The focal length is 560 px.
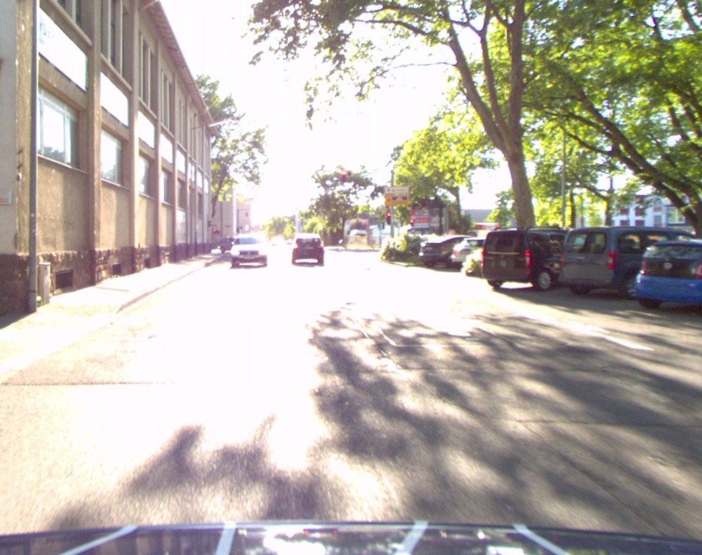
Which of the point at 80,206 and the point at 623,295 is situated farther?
the point at 623,295

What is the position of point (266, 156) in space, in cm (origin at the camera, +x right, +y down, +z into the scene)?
(-1151, -1552, 7055)

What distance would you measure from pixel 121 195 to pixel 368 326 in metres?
11.6

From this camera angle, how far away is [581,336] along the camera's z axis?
10.3 meters

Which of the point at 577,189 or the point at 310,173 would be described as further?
the point at 310,173

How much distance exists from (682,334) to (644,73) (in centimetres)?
1899

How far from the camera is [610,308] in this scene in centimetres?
1427

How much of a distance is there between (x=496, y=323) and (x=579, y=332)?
137cm

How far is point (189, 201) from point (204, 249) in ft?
33.7

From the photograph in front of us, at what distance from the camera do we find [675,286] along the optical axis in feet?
41.1

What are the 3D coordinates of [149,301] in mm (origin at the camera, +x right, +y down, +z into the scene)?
(-5353, 626, 13957)

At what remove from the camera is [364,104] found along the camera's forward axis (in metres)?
28.6

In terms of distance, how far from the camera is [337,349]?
8.37m

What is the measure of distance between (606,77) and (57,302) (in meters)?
25.3

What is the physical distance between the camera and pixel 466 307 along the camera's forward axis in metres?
14.1

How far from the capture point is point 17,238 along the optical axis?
9741mm

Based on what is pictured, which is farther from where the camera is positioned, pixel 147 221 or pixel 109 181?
pixel 147 221

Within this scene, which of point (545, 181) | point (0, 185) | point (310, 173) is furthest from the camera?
point (310, 173)

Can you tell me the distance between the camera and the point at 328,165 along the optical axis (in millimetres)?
73013

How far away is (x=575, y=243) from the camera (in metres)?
15.9

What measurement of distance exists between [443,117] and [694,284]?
689 inches

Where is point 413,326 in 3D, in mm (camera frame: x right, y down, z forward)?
(954, 860, 10769)

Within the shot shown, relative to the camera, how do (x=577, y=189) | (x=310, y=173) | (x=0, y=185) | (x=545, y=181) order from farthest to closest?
(x=310, y=173) > (x=577, y=189) > (x=545, y=181) > (x=0, y=185)
